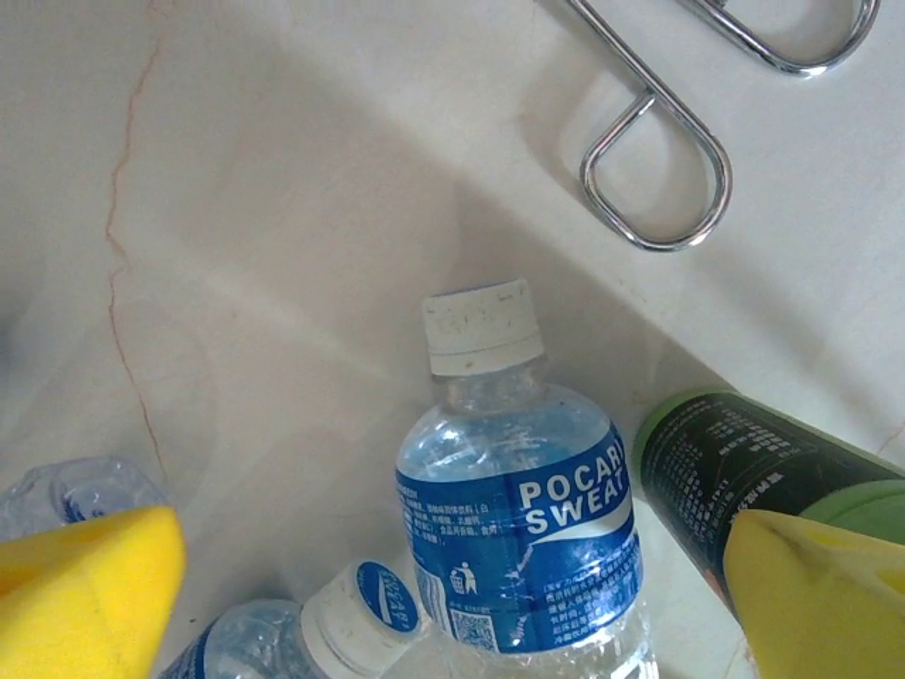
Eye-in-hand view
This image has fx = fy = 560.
Prompt: Please tell me the depth of the blue-labelled bottle seen at 522,532 as seen from the camera.
Response: approx. 12.6 cm

Prompt: Please tell me the depth of the green-and-black bottle seen at 727,453 as seen from the camera.
Response: approx. 13.9 cm

Prompt: Figure out whether the green-and-black bottle seen at 727,453 lies left or right of the hand.
Response: right

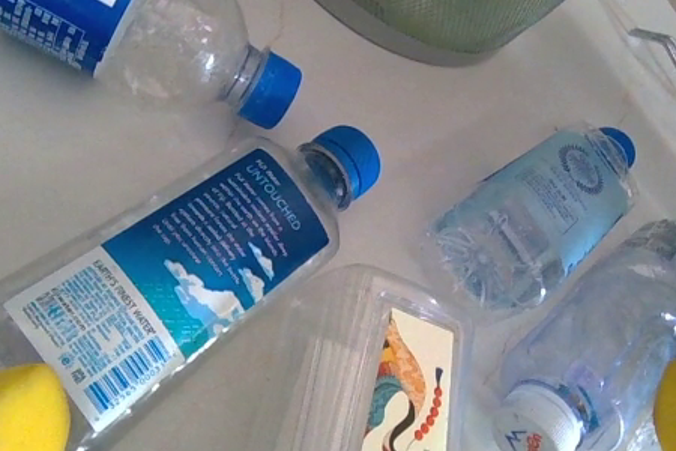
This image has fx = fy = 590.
Prompt: Please tell me the depth of the crane label seen at 385,415 as seen from the camera.
Response: approx. 17.3 cm

Prompt: Please tell me the depth of the blue-labelled bottle seen at 175,280 as seen from the camera.
Response: approx. 16.7 cm

Prompt: Figure out whether the blue-labelled bottle seen at 175,280 lies left or right of the hand.
Response: left

